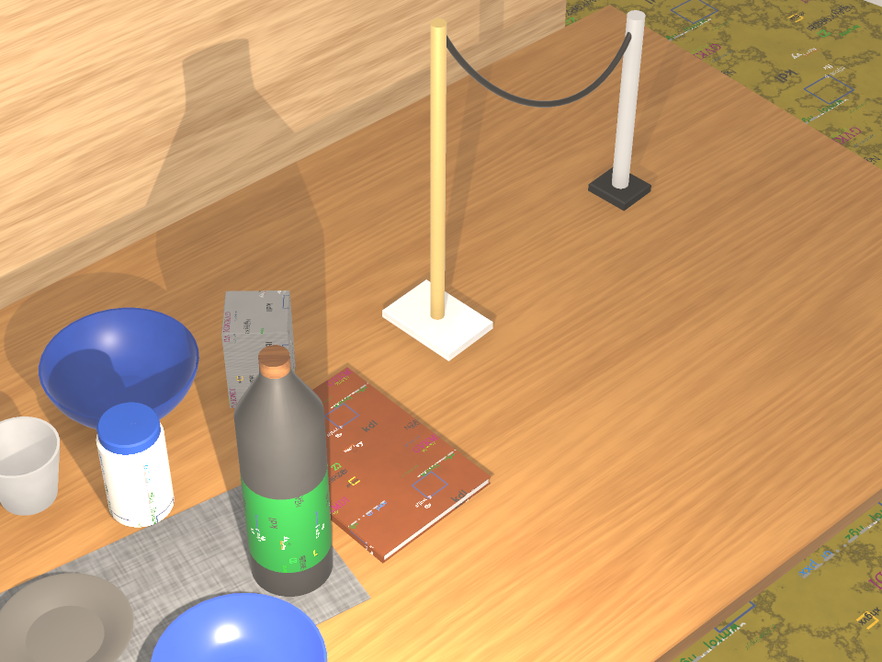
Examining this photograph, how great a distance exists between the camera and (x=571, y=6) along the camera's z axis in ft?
12.881

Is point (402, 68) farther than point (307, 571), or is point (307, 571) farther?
point (402, 68)

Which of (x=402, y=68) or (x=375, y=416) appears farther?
(x=402, y=68)

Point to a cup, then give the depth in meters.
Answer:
(28, 455), 1.946 meters

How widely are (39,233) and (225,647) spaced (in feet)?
2.402

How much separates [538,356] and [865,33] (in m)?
2.053

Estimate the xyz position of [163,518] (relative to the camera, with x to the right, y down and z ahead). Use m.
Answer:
(-0.302, 0.203, 1.905)

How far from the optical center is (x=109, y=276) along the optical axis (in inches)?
86.69

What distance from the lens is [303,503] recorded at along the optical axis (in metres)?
1.743

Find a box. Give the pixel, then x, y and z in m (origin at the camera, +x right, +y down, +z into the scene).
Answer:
(253, 333), at (-0.210, 0.003, 1.955)

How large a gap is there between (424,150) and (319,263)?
268 mm

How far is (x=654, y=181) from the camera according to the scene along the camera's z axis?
2.344 m

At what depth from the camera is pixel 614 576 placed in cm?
186.0

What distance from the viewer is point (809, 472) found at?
1.969 m

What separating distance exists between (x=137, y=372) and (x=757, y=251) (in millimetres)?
798

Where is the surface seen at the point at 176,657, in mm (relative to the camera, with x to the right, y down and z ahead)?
(-265, 327, 1755)

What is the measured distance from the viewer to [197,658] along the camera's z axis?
1.769 m

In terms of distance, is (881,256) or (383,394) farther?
(881,256)

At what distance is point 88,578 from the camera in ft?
6.008
